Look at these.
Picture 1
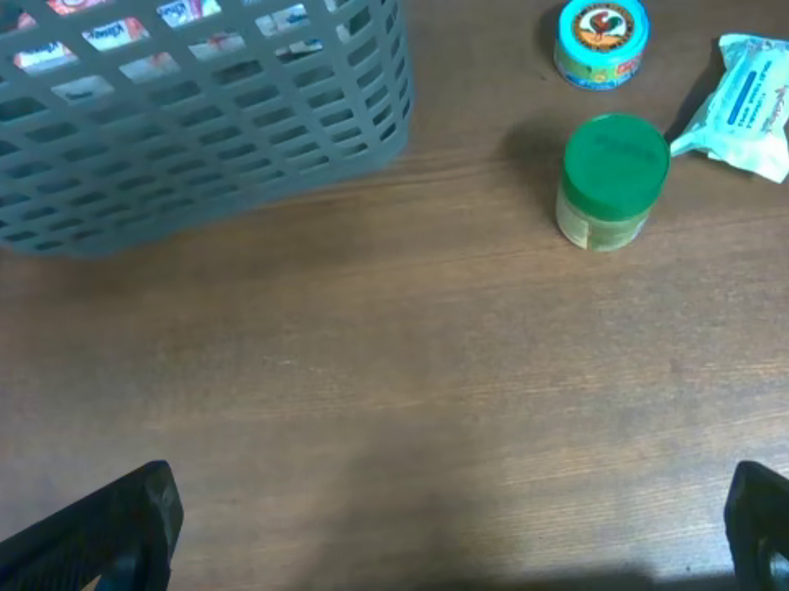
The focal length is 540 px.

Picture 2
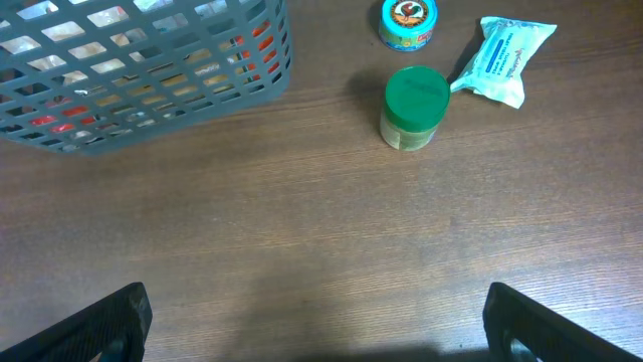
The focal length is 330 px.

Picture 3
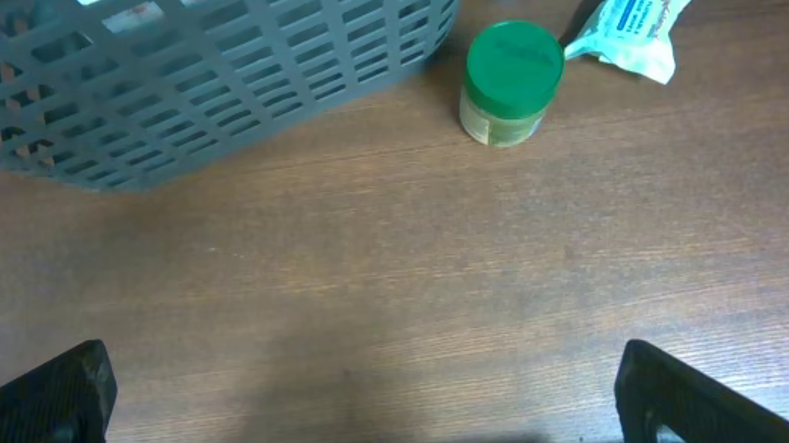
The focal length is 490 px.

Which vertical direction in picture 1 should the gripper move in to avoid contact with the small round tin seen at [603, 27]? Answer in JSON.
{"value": "down"}
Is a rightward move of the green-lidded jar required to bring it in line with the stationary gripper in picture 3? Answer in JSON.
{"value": false}
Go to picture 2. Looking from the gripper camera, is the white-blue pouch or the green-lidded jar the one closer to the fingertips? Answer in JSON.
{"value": "green-lidded jar"}
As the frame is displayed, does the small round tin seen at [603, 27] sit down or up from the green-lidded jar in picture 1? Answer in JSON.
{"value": "up"}
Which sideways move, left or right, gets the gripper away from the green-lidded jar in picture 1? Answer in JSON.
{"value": "left"}
